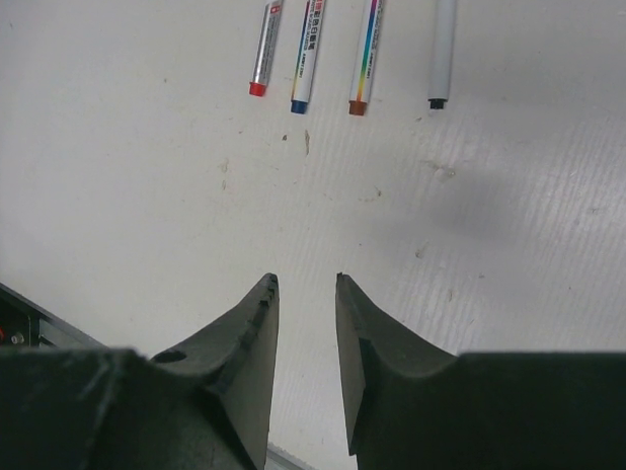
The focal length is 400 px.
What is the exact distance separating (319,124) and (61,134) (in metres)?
0.258

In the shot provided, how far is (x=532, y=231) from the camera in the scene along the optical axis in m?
0.205

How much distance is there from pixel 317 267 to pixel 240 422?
0.199m

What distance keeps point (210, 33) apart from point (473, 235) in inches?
8.51

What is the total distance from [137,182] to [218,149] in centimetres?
8.9

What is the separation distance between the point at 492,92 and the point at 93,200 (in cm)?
32.8

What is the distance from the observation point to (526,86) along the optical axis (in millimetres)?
195

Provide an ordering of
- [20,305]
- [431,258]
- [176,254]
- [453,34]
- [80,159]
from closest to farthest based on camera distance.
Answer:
[453,34], [431,258], [176,254], [80,159], [20,305]

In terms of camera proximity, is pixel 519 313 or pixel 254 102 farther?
pixel 254 102

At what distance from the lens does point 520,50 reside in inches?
7.61

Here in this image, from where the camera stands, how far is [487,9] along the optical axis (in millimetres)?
196

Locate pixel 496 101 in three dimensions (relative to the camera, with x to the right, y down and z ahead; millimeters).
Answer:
(95, -68, 202)

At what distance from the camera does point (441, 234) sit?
0.226 meters

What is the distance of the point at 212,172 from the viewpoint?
0.944ft

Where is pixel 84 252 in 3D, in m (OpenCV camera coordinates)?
(-0.216, 0.017, 0.369)

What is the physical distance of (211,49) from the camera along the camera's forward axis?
26.9 centimetres

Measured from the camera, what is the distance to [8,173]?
0.400m

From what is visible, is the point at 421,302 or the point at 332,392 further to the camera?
the point at 332,392

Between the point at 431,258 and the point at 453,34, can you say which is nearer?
the point at 453,34

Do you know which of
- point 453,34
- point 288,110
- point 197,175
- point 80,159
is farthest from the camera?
point 80,159

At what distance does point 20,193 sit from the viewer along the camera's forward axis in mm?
398

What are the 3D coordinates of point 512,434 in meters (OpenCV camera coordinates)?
(0.015, 0.015, 0.030)
